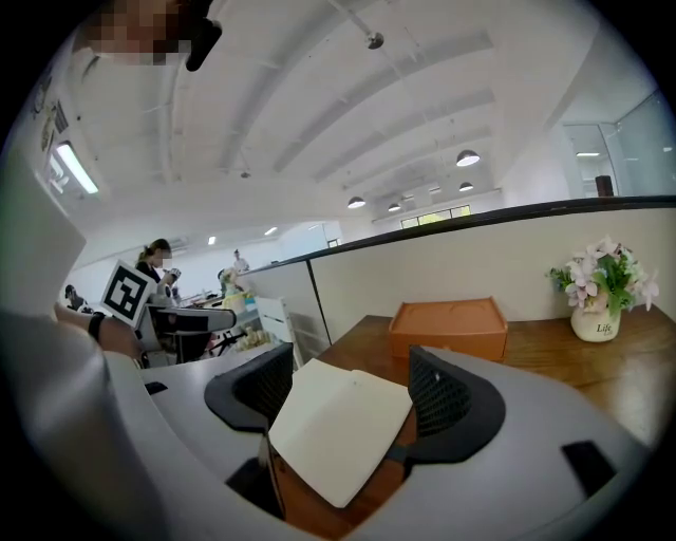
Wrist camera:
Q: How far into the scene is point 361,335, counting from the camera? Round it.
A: 47 cm.
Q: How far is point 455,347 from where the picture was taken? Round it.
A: 26 cm.
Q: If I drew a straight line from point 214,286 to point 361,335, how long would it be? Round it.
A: 532 cm.
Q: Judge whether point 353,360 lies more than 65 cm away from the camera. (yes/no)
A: No.
